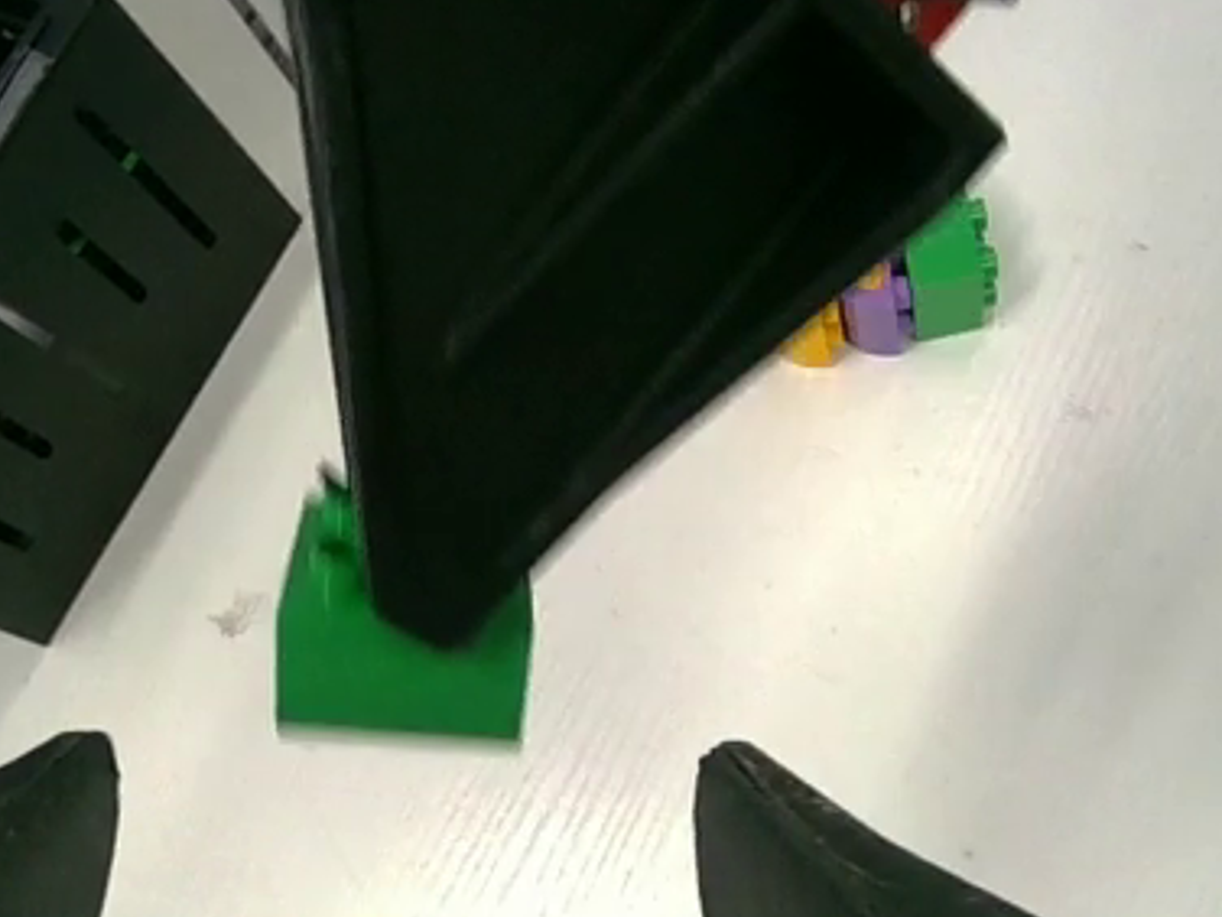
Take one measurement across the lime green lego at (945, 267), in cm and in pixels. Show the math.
Real span: about 2.4 cm
Edge pixels: (904, 272), (995, 262)
Apparent span = sqrt((995 - 904)^2 + (272 - 262)^2) = 92 px
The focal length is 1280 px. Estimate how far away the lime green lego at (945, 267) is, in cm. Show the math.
Distance = focal length * real span / apparent span = 1280 * 2.4 / 92 = 33.4 cm
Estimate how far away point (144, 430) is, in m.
0.46
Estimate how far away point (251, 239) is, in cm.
46.0
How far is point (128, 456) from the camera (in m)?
0.46
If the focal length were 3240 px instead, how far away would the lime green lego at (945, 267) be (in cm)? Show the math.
Distance = focal length * real span / apparent span = 3240 * 2.4 / 92 = 84.5 cm
